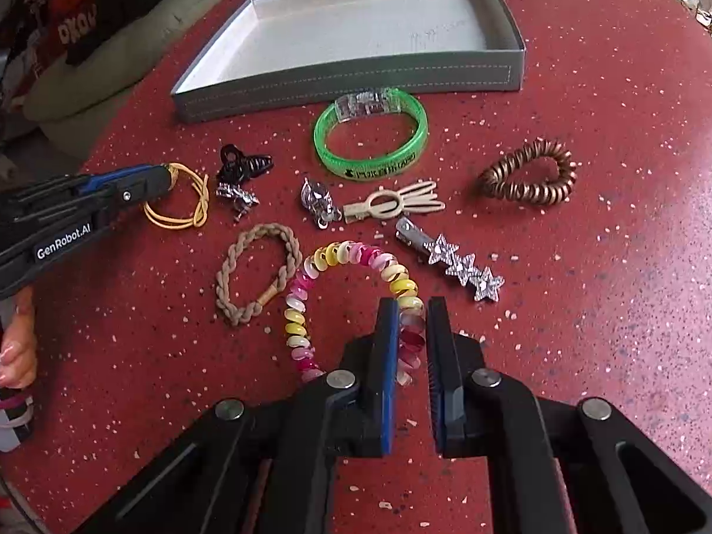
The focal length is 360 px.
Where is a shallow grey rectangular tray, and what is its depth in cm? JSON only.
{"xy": [417, 30], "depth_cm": 31.2}
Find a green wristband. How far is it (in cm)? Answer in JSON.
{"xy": [374, 102], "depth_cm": 24.3}
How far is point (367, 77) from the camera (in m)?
0.247
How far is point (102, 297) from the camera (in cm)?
18.9
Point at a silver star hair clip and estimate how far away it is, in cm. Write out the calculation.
Position in the image: (485, 284)
Opposite edges: (400, 218), (498, 296)
Span in pixels = sqrt((498 - 400)**2 + (296 - 218)**2) = 125 px
Real span ~ 6.3 cm
Depth = focal length * real span / span in pixels = 360 * 6.3 / 125 = 18.1 cm
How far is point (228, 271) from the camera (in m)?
0.186
